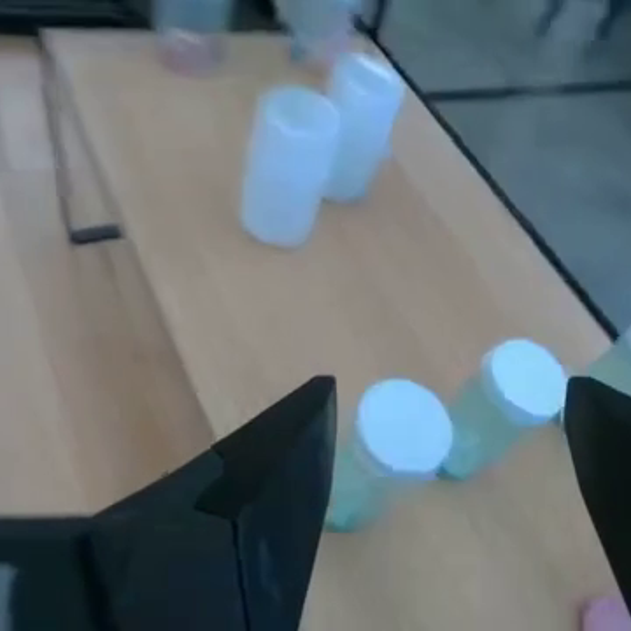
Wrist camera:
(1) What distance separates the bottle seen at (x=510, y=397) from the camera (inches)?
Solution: 6.6in
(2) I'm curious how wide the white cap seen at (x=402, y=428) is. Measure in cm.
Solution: 2.7cm
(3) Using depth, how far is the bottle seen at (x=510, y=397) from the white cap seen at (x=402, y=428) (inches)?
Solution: 1.5in
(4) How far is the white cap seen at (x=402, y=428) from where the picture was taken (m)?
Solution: 0.147m
